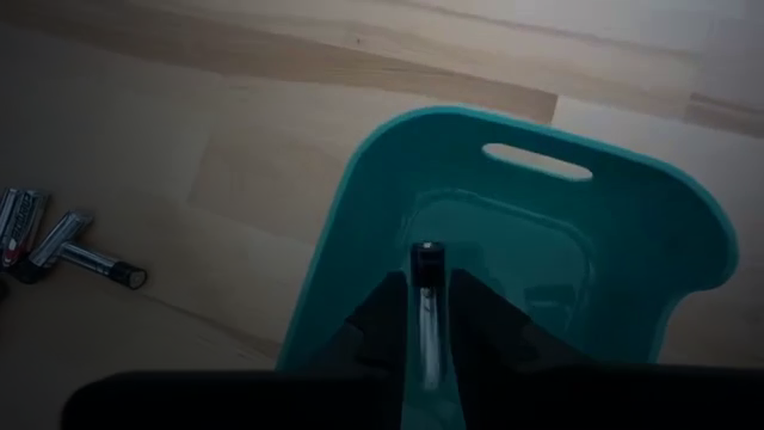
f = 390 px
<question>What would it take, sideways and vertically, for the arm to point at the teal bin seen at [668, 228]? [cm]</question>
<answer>right by 7 cm and up by 2 cm</answer>
